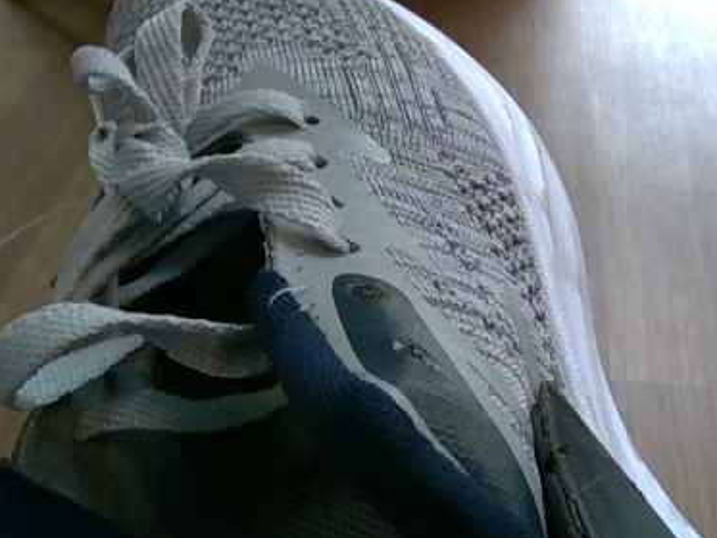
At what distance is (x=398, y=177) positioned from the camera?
0.437ft

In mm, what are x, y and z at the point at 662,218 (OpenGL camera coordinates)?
(314, 52, -759)

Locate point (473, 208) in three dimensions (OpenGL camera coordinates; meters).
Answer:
(0.021, 0.011, -0.136)

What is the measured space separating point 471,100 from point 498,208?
30 mm

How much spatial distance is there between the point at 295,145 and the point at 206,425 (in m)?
0.047

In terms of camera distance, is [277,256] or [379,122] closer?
[277,256]

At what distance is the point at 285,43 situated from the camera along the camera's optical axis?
16.5cm

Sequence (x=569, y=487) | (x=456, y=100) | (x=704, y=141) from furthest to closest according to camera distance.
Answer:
1. (x=704, y=141)
2. (x=456, y=100)
3. (x=569, y=487)

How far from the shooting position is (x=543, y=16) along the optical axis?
3.323 ft

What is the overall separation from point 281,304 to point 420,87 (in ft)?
0.285

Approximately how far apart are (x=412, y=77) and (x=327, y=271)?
0.077 m

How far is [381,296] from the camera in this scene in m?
0.089

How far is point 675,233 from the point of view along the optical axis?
2.444 feet

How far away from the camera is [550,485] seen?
7.3 cm

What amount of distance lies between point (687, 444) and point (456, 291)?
567mm

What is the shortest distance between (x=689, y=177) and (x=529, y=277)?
0.757 m

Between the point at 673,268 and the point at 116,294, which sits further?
the point at 673,268

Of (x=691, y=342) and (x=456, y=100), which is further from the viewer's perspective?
(x=691, y=342)

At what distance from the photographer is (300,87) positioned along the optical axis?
154 mm

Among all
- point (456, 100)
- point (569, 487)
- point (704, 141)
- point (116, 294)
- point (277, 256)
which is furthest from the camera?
point (704, 141)

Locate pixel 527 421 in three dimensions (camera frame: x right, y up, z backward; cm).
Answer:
(1.7, -1.6, -7.8)

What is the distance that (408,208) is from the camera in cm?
12.5

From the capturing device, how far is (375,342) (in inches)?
3.09
